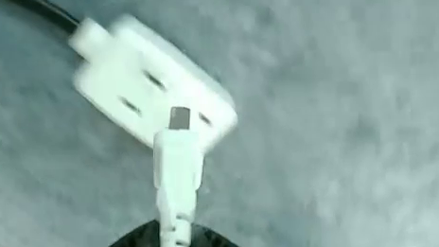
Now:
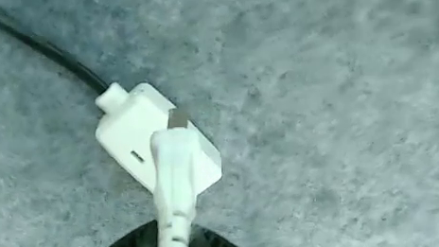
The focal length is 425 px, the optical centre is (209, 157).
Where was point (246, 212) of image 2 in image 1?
[268, 159]
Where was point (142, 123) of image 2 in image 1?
[128, 60]
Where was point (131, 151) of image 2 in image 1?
[123, 101]
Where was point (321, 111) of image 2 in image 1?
[346, 17]
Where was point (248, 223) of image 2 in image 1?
[272, 173]
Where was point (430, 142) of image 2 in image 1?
out of view
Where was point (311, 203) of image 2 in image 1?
[347, 139]
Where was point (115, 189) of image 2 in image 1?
[113, 153]
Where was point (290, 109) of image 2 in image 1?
[308, 20]
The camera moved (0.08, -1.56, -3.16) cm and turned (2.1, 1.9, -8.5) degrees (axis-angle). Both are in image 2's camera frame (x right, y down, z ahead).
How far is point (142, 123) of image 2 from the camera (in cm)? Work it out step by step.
Match in image 1: (128, 60)
Lens distortion: small
With the camera's turn undone = (128, 60) rotated by (-2.1, -1.9, 8.5) degrees = (128, 64)
Parallax in y = 64 - 123 = -59 px
Pixels from centre = 64 - 157 = -93 px
Depth = (focal length * move down - pixels from centre * move ahead) / parallax = (425 * (-1.56) - (-93) * (-3.16)) / (-59) = (-663 - 293.88) / (-59) = -956.88 / (-59) = 16.2 cm
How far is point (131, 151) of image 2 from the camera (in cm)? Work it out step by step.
Match in image 1: (123, 101)
Lens distortion: small
With the camera's turn undone = (123, 101) rotated by (-2.1, -1.9, 8.5) degrees = (117, 103)
Parallax in y = 103 - 151 = -48 px
Pixels from centre = 103 - 157 = -54 px
Depth = (focal length * move down - pixels from centre * move ahead) / parallax = (425 * (-1.56) - (-54) * (-3.16)) / (-48) = (-663 - 170.64) / (-48) = -833.64 / (-48) = 17.4 cm
